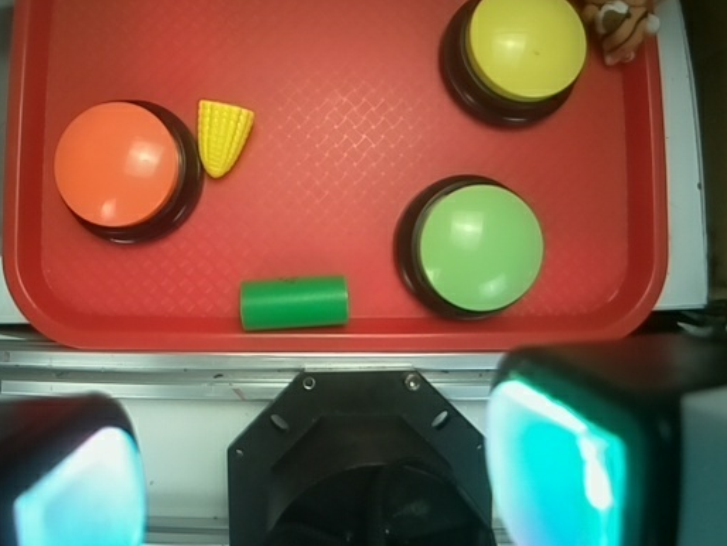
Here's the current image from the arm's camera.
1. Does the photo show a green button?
yes
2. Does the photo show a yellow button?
yes
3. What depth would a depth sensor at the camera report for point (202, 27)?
290 mm
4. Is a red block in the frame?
no
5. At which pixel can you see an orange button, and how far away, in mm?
(119, 164), 246 mm
